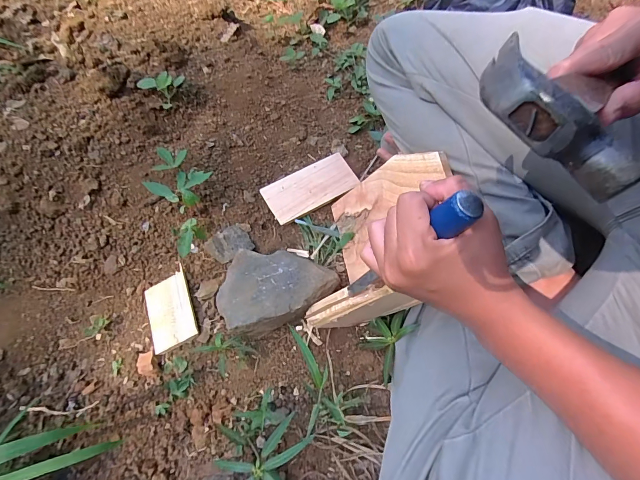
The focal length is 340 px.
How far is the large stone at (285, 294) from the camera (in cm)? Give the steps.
Endpoints: (219, 287), (339, 287)
Real span ≈ 17.4 cm
Span in pixels = 339 − 219 = 120 px
Distance from the camera = focal length × real span ÷ span in pixels = 340 × 17.4 ÷ 120 = 49.3 cm
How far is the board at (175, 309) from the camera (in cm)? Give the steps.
Endpoints: (180, 265), (155, 355)
Real span ≈ 14.2 cm
Span in pixels = √((180 − 155)² + (355 − 265)²) = 93 px
Distance from the camera = focal length × real span ÷ span in pixels = 340 × 14.2 ÷ 93 = 51.9 cm
